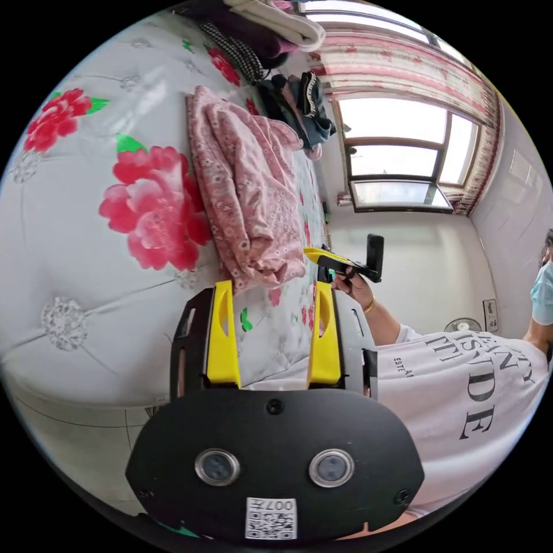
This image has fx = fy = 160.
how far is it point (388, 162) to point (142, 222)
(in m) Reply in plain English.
Roughly 2.70m in a straight line.
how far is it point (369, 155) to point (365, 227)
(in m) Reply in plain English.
Roughly 1.03m in a straight line.
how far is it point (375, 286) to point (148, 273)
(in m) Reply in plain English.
Roughly 2.31m in a straight line.
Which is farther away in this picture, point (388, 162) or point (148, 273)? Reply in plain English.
Point (388, 162), it's more distant.
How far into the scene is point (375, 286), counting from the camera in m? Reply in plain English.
Point (375, 286) sits about 1.94m away.
